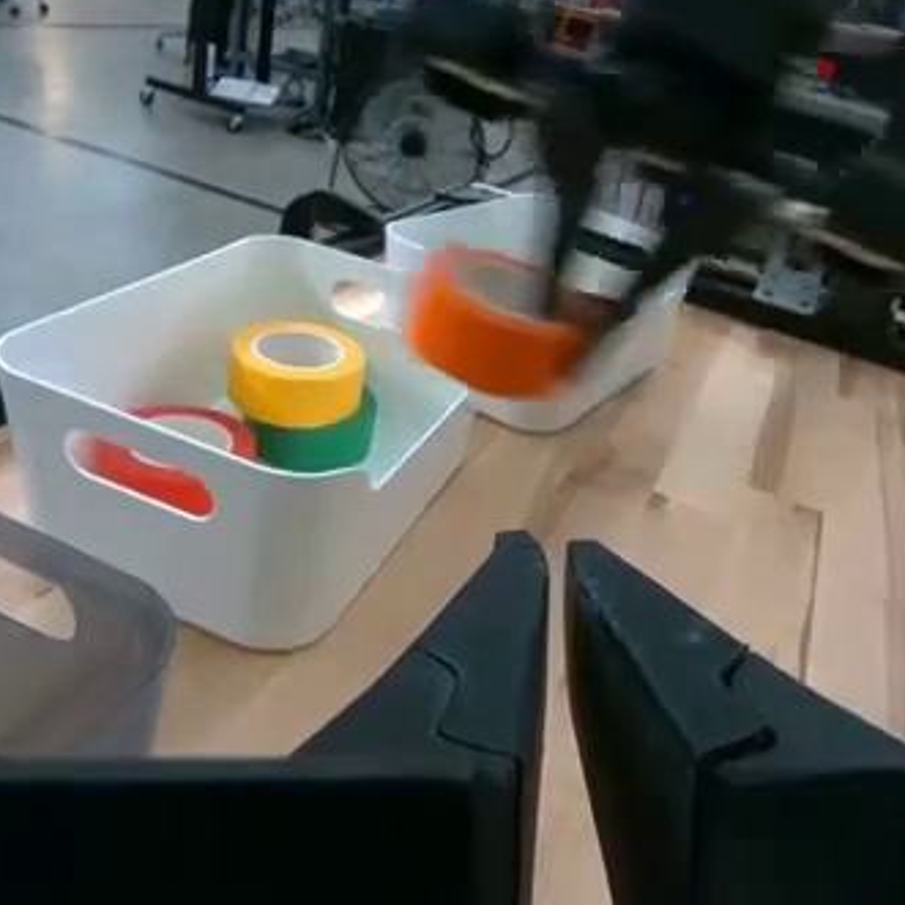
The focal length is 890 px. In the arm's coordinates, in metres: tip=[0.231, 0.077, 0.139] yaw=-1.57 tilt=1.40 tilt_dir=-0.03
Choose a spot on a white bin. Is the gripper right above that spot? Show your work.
White bin: pixel (250, 512)
Going straight down, the gripper lands: below the image
Offset right in the image ~ -0.064 m
Offset up in the image ~ 0.146 m
Image right, in the arm's axes = (cos(yaw), sin(yaw)) = (cos(-1.57), sin(-1.57)) = (0.001, -1.000)
Image up, in the arm's axes = (-sin(yaw), cos(yaw)) = (1.000, 0.001)
Move = offset right * image right + offset up * image up = -0.064 * (0.001, -1.000) + 0.146 * (1.000, 0.001) = (0.146, 0.064) m
New position = tip + move = (0.231, 0.077) + (0.146, 0.064) = (0.377, 0.141) m
Length of the move = sqrt(0.146**2 + 0.064**2) = 0.159 m
Lined up (within 0.02 m)? 0.159 >= 0.02, so no
